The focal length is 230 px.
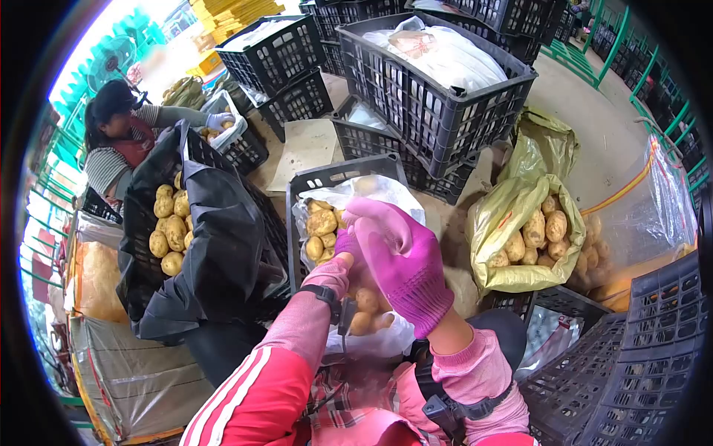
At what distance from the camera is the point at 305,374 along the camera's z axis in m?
0.243

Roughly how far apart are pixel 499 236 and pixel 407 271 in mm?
334

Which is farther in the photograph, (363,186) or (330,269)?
(363,186)

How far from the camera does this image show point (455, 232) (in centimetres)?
79.9

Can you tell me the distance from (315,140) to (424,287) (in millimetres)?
1008

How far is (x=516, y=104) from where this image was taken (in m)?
0.434

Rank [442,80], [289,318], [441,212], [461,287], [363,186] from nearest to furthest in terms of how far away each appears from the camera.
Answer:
1. [289,318]
2. [442,80]
3. [363,186]
4. [461,287]
5. [441,212]

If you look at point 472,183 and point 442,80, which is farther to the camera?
point 472,183

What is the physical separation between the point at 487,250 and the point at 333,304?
0.322 meters

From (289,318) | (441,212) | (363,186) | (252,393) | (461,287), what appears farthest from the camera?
(441,212)

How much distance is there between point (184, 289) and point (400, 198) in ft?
1.694

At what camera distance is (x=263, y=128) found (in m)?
1.113

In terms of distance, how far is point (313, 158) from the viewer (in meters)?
0.983

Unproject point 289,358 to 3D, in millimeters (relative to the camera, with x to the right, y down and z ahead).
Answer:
(-95, 145, 243)

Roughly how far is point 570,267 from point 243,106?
171.3 centimetres

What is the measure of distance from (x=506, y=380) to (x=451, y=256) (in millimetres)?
613

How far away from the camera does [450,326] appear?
223 millimetres

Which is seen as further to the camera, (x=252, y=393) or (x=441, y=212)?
(x=441, y=212)

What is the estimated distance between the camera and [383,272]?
0.639 feet

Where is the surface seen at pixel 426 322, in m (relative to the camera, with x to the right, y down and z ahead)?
(0.055, 0.075, 0.195)

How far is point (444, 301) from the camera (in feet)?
0.638

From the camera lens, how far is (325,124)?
0.990 m

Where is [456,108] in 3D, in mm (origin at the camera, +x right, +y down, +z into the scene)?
(159, -235, 335)
